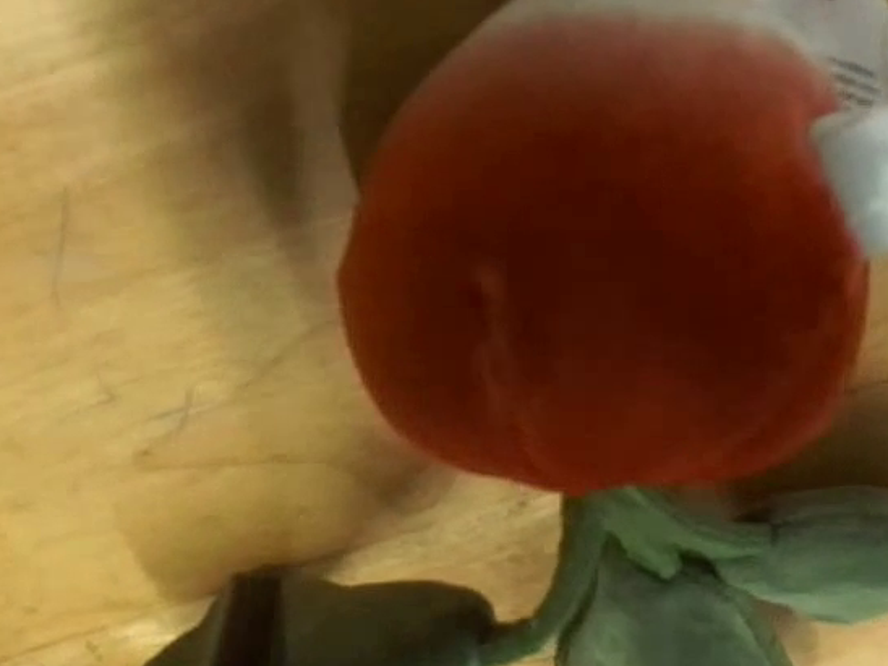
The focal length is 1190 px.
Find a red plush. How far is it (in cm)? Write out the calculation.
Pixel: (605, 269)
Edge pixels: (339, 272), (851, 233)
Size in pixels = sqrt((851 - 339)^2 + (272 - 233)^2) = 513 px
True size: about 6.6 cm
Distance from the camera = focal length * true size / size in pixels = 1190 * 6.6 / 513 = 15.3 cm
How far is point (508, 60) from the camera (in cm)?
15.6
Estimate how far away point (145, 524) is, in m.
0.255
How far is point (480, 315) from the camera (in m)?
0.149
